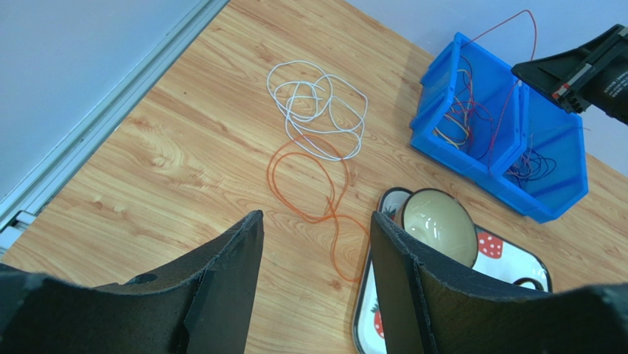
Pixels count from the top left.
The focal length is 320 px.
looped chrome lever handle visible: No.
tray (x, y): column 516, row 269
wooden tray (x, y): No wooden tray visible.
